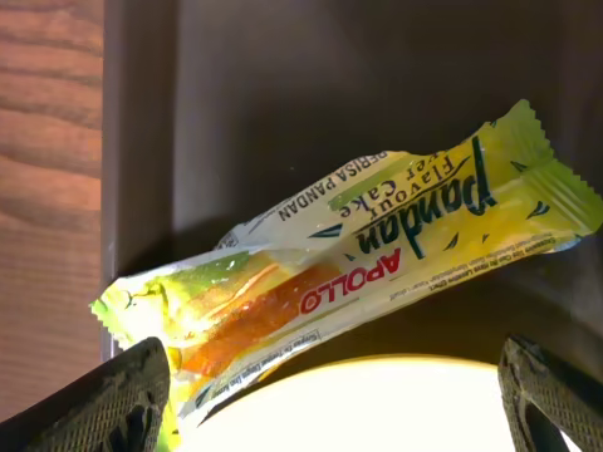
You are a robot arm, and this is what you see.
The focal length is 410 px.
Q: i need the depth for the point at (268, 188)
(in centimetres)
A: 12.7 centimetres
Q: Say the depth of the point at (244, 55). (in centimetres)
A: 12.4 centimetres
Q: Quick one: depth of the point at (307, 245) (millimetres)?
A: 109 millimetres
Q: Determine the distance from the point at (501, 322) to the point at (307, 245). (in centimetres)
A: 6.5 centimetres
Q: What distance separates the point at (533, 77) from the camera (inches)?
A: 4.4 inches
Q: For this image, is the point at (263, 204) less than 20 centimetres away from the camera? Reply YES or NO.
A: YES
